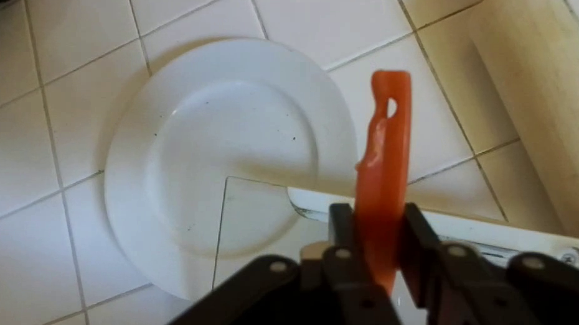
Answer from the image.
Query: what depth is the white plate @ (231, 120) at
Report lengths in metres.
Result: Around 0.378 metres
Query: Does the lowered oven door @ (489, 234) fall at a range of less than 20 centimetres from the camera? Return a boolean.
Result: False
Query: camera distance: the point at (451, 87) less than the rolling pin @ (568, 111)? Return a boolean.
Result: False
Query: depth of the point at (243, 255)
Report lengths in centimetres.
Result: Around 33.8 centimetres
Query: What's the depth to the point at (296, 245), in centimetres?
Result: Around 32.5 centimetres
